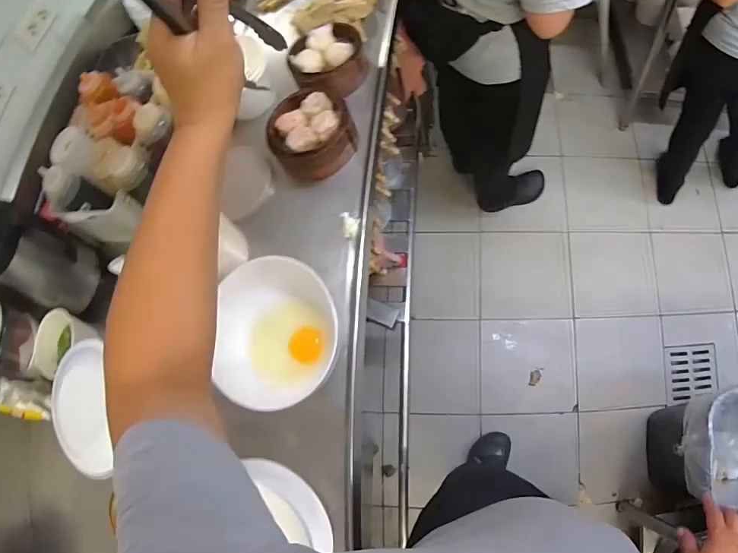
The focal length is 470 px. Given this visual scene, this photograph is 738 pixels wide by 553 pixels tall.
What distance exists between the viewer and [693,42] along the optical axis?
83.5cm

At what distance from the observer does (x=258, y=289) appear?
0.605 metres

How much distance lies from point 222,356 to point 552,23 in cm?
74.4

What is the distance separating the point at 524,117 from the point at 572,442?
99.5cm

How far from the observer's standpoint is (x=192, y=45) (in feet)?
0.975

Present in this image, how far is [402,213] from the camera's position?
1328 mm

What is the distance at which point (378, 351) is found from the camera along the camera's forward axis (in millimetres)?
1525

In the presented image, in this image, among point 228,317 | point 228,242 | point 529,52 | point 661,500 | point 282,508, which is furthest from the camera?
point 661,500

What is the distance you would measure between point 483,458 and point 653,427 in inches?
21.99

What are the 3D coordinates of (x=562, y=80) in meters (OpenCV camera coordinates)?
(0.778, -0.826, 1.716)

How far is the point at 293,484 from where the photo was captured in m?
0.543

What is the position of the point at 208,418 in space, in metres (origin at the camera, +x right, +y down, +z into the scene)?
(-0.147, 0.123, 0.385)

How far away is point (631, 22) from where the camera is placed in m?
1.435

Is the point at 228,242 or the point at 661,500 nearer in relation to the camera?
the point at 228,242

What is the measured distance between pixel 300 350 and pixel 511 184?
1062mm

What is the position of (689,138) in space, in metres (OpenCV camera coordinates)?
(0.950, -0.420, 1.126)

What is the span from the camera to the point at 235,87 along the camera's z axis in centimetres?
33.0

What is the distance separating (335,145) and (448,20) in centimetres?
42.9

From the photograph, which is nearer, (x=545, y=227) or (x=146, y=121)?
(x=146, y=121)

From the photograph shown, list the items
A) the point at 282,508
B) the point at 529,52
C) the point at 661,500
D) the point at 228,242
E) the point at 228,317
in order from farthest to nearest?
the point at 661,500 → the point at 529,52 → the point at 228,242 → the point at 228,317 → the point at 282,508

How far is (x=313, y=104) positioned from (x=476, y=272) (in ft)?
3.277

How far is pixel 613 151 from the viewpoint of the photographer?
1.548 meters
